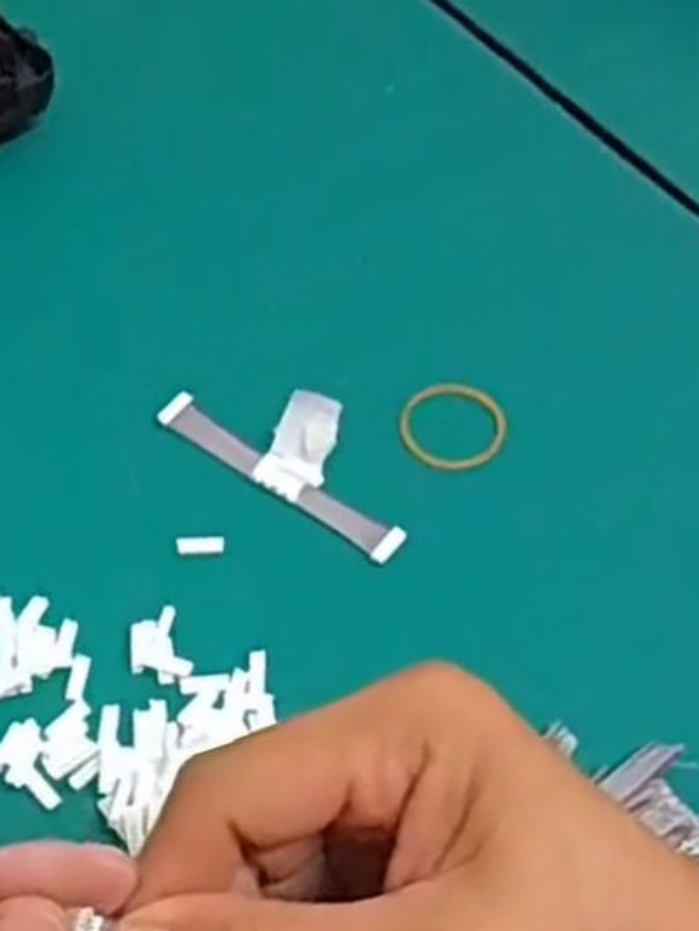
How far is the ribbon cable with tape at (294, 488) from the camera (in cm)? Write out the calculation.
Edges: (166, 405), (397, 551)
Physical size ≈ 8.6 cm
Apparent size = √((397 - 166)² + (551 - 405)²) = 273 px
Focal length ≈ 1260 px
Distance from the camera = focal length × physical size / apparent size = 1260 × 8.6 / 273 = 39.7 cm
